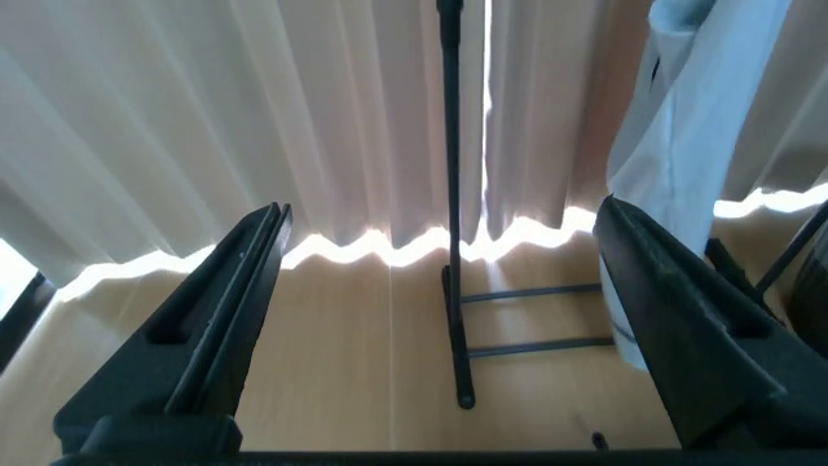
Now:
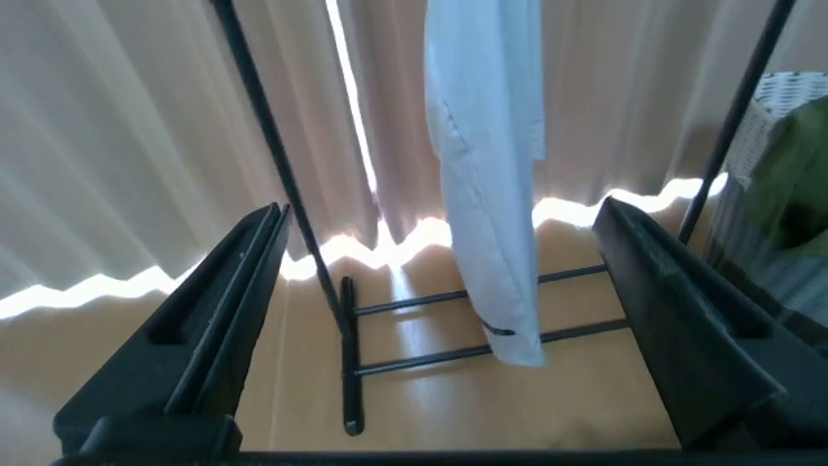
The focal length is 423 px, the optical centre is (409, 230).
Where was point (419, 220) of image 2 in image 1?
[515, 218]
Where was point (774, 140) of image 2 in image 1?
out of view
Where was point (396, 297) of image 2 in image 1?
[493, 288]
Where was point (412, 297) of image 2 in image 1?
[508, 289]
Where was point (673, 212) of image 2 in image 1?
[758, 224]
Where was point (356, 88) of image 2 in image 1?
[489, 100]
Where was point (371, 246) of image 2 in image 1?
[470, 240]
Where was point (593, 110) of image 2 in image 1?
hidden
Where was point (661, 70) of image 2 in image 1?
[775, 92]
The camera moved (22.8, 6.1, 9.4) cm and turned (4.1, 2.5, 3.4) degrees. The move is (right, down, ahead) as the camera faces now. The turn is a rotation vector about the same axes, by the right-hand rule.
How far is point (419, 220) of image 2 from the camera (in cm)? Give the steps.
Same point in image 1: (515, 218)
Lens distortion: small
With the camera's turn undone = (515, 218) rotated by (-4.1, -2.5, -3.4) degrees = (496, 243)
Shift in x = 496 - 419 = 77 px
Pixels from centre = 496 - 409 = 87 px
Depth = (focal length · move right - pixels from centre · move ahead) / shift = (423 · 22.8 - 87 · 9.4) / 77 = (9644.4 - 817.8) / 77 = 8826.6 / 77 = 114.6 cm
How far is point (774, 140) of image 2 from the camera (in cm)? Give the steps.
Same point in image 1: out of view, so can't triangulate
Estimated depth ≈ 62.0 cm
